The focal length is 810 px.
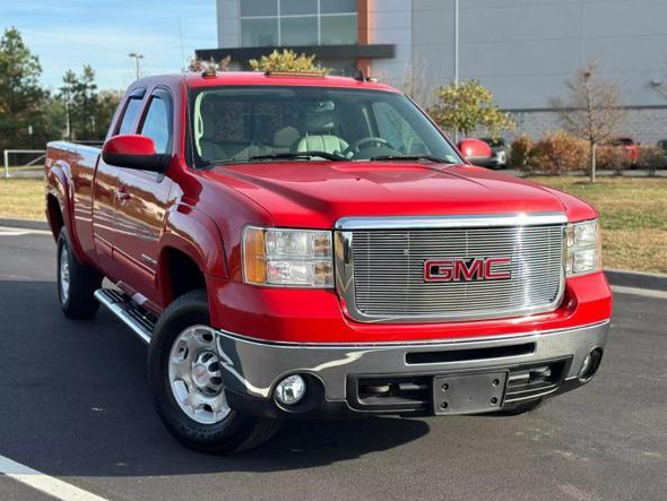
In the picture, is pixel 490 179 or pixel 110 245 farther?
pixel 110 245

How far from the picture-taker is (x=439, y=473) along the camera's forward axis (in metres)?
4.00

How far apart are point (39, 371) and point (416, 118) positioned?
3.20m

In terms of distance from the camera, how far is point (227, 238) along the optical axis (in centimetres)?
371

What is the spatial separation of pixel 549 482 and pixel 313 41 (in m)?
38.6

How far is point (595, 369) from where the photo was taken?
13.6 feet

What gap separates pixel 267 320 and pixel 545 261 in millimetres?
1375

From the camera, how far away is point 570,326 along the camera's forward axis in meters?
3.87

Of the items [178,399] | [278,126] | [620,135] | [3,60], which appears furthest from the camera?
[3,60]

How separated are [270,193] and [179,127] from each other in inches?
49.8

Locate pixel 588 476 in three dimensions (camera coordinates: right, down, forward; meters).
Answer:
(1.25, 1.11, 3.98)

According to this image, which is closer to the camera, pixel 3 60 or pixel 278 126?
pixel 278 126

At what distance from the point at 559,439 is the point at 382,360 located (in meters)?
1.53

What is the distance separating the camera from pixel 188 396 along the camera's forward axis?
423cm

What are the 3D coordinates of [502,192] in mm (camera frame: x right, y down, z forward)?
(812, -277, 3903)

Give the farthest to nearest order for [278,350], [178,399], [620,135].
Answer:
[620,135] > [178,399] > [278,350]

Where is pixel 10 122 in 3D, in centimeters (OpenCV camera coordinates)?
(-2274, -900, 5764)

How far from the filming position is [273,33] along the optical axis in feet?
135

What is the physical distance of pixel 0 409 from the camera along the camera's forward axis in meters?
4.96

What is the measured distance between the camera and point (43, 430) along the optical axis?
181 inches

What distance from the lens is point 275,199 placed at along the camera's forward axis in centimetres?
372

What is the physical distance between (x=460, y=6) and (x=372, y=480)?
4045 cm

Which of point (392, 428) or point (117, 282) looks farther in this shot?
point (117, 282)
